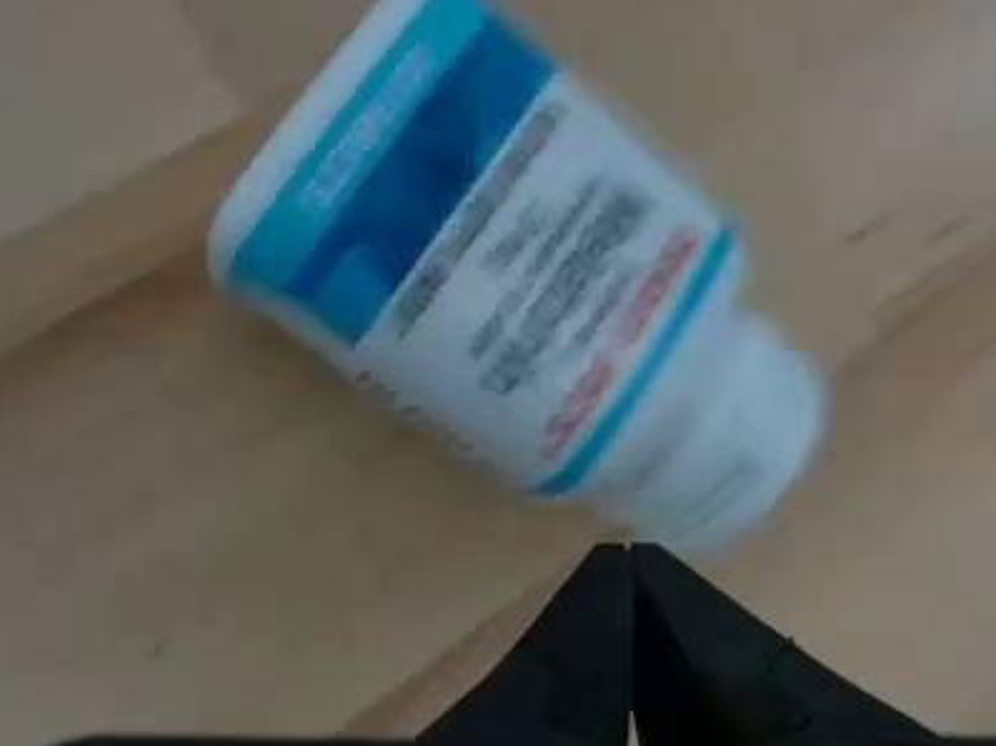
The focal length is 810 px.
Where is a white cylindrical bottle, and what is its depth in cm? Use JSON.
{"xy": [516, 306], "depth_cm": 10.5}
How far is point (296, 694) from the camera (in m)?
0.138
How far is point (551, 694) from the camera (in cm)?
6.6
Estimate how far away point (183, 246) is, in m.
0.126
